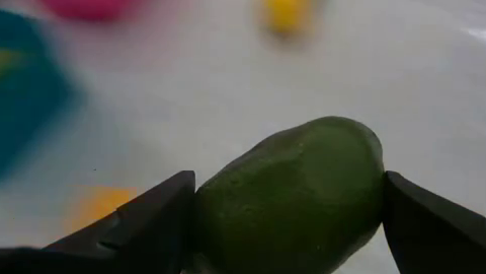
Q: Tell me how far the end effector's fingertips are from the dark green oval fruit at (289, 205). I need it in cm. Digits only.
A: 2.4
